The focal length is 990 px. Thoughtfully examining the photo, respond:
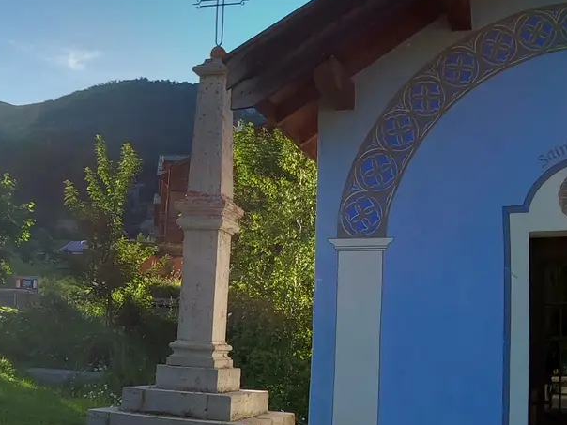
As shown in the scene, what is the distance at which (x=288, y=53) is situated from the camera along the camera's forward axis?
281 inches

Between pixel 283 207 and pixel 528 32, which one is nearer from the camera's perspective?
pixel 528 32

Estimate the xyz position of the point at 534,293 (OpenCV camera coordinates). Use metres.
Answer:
(1.77, 0.56, 7.36)

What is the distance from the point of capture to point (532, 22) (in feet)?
24.2

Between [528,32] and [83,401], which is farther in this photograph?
[83,401]

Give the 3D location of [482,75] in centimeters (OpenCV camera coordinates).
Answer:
(144, -102, 739)

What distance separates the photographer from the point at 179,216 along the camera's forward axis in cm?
1323

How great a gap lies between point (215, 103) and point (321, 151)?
5983 millimetres

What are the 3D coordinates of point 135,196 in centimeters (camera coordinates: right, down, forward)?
(-889, -98, 5872)

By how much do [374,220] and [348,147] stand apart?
0.58 metres

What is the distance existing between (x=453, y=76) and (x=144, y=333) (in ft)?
46.9

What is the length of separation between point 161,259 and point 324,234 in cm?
2027

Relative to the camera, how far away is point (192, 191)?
13.1 metres

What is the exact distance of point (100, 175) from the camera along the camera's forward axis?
81.5 feet

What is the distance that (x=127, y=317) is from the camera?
21.1 m

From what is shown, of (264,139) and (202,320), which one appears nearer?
(202,320)

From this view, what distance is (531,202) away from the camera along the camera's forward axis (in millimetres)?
7164

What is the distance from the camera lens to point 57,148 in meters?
67.0

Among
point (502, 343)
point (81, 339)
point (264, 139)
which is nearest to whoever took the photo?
point (502, 343)

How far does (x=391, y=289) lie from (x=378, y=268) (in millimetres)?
170

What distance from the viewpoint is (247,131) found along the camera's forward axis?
30932 mm

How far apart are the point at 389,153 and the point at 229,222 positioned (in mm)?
5932

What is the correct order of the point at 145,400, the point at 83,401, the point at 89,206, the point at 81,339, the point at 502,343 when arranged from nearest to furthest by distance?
the point at 502,343 < the point at 145,400 < the point at 83,401 < the point at 81,339 < the point at 89,206
